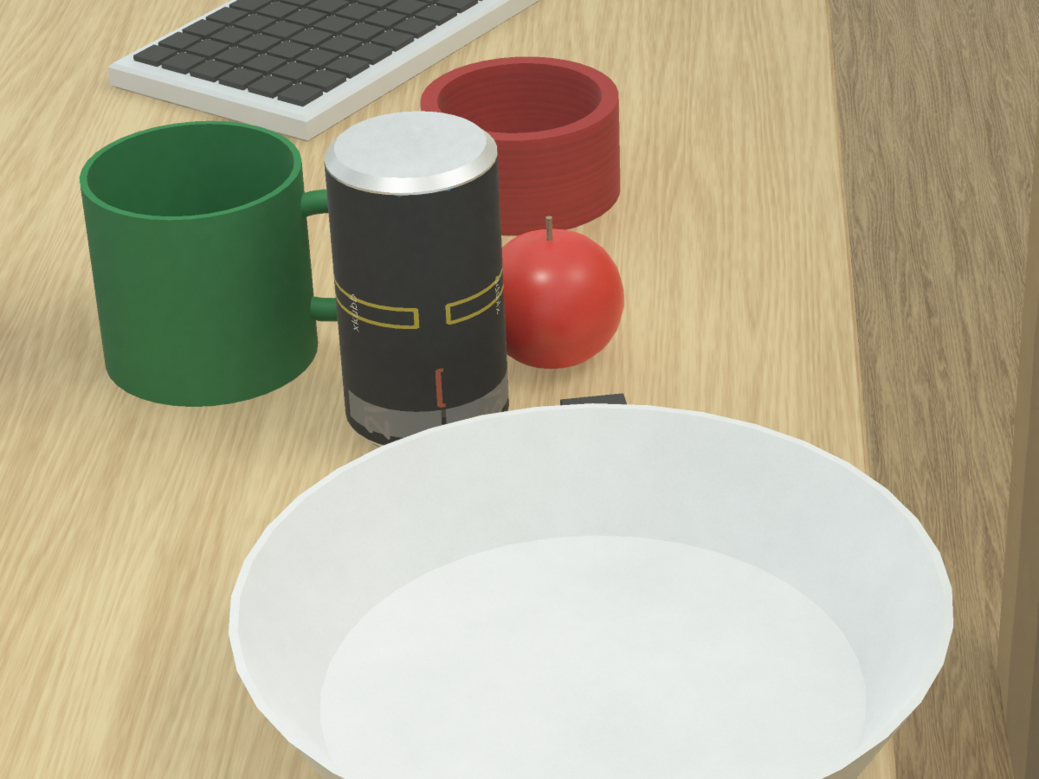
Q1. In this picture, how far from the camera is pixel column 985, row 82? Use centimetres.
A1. That's 346.8 centimeters.

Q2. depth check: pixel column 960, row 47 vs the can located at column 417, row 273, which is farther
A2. Pixel column 960, row 47 is the more distant one.

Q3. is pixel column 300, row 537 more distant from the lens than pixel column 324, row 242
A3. Nope.

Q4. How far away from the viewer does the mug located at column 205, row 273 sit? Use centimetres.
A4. About 102.6 centimeters.

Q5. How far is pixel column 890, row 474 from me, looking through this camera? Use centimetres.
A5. Close to 266.3 centimeters.

